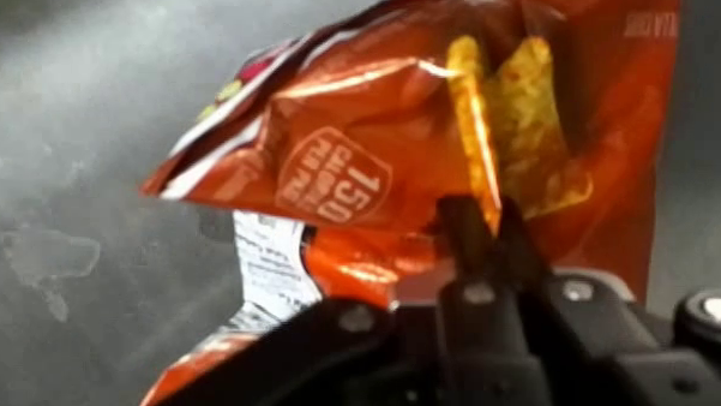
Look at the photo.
From the viewpoint of this photo, the crumpled packet at (370, 97) is 0.156 m away.
From the viewpoint of this photo, pixel (478, 209) is 0.155 m away.
From the viewpoint of this photo, pixel (316, 126) is 0.160 m away.
From the viewpoint of this photo, pixel (150, 335) is 0.309 m away.
From the viewpoint of this photo, pixel (281, 153) is 0.162 m away.
From the viewpoint of this photo, pixel (257, 95) is 0.163 m away.
Measured from the camera, pixel (593, 284) is 0.130 m away.
